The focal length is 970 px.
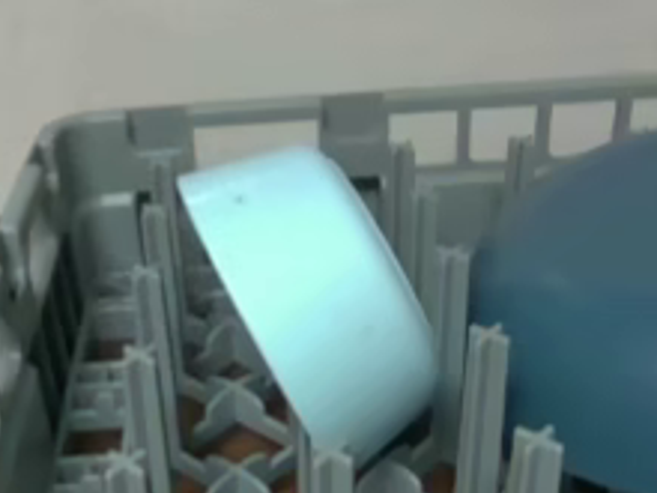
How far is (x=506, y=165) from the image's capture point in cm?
50.4

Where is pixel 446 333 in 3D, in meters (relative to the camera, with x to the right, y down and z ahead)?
(0.040, 0.030, 0.340)

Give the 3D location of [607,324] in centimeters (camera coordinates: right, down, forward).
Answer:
(8.4, 2.4, 30.2)

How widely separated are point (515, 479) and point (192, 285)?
0.807 ft

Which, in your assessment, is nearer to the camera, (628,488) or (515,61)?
(628,488)

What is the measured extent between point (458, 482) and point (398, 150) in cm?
19.3

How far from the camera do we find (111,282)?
0.46 m

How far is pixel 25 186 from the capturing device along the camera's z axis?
379mm

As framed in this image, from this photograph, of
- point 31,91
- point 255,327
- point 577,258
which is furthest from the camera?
point 31,91

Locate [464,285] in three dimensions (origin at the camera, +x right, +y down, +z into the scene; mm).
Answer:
(46, 14, 343)

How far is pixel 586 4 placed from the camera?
0.59 metres

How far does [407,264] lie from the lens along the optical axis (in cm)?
47.1

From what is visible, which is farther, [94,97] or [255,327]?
[94,97]

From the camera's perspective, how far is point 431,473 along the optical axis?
35.3 cm

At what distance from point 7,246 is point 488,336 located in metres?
0.17

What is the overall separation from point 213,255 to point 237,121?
0.613ft

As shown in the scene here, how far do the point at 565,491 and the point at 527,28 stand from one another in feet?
1.09

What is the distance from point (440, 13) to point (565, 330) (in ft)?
1.04

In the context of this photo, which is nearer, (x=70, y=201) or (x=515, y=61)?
(x=70, y=201)

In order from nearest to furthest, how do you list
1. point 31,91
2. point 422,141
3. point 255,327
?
point 255,327 → point 422,141 → point 31,91

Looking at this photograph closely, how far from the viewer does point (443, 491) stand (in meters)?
0.35

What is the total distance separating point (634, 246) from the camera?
32.7 centimetres

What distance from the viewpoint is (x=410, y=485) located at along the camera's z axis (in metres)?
0.33
